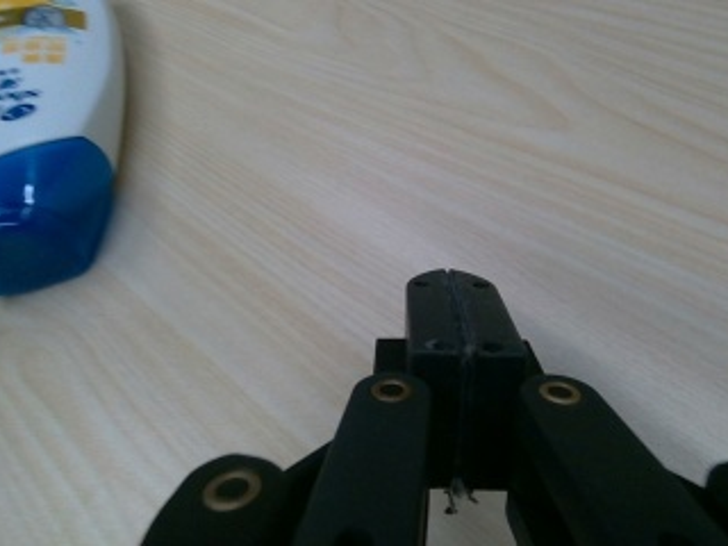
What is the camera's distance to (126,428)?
14.4cm

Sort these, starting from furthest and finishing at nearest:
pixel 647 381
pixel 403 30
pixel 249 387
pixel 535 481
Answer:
pixel 403 30
pixel 249 387
pixel 647 381
pixel 535 481

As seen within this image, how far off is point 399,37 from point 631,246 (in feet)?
0.42

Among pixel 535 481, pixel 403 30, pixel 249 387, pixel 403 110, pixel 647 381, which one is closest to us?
pixel 535 481

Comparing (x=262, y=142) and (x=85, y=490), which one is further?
(x=262, y=142)

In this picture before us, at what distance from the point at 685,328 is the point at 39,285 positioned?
0.20 metres

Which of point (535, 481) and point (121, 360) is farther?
point (121, 360)

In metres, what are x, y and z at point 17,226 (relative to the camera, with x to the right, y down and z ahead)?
(-0.101, -0.014, 0.151)

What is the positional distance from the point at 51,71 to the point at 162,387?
12.2 cm

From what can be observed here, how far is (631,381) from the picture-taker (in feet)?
0.40

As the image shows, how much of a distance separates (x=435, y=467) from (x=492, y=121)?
13.0 cm

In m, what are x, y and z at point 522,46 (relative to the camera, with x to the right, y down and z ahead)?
(0.061, -0.087, 0.186)

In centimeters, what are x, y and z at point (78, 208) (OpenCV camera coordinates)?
(-9.1, -2.1, 16.5)

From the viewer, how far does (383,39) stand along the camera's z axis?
204 mm

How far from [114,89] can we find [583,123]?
17.3 centimetres

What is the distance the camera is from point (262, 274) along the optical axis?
16.0 cm

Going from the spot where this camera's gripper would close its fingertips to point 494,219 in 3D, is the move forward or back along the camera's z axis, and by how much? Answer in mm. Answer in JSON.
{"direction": "forward", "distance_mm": 40}

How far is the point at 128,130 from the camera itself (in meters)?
0.21

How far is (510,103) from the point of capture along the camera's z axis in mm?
173

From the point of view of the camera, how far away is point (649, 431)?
11.4cm

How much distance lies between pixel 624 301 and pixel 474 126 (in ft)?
0.26

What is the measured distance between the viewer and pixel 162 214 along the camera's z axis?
0.596 feet

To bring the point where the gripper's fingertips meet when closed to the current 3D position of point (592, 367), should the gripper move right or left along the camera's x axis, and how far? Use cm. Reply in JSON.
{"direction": "right", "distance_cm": 4.3}

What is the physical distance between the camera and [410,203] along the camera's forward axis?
0.529ft

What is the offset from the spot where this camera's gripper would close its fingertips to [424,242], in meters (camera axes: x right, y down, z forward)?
(0.002, -0.016, 0.042)

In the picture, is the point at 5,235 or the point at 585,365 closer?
the point at 585,365

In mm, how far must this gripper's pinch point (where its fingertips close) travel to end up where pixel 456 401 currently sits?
38
